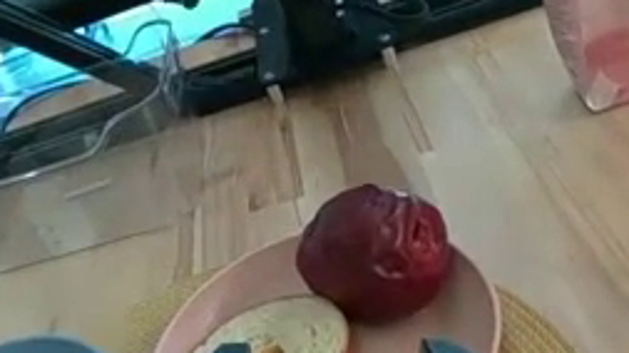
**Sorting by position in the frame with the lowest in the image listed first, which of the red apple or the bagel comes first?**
the bagel

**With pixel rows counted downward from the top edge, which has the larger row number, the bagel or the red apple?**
the bagel

